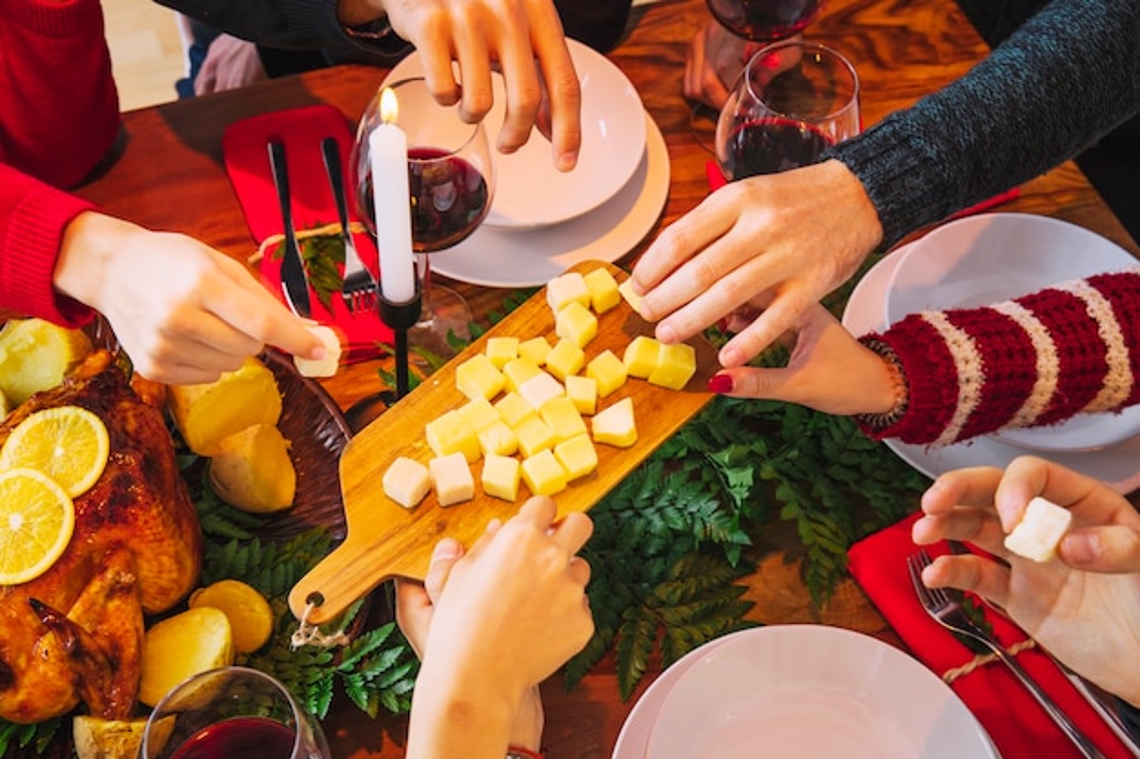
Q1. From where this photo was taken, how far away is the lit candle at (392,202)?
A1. 93.8 centimetres

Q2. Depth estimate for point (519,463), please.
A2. 111.3 centimetres

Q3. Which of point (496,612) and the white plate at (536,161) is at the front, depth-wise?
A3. point (496,612)

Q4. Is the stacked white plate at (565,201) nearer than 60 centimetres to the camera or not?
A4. no

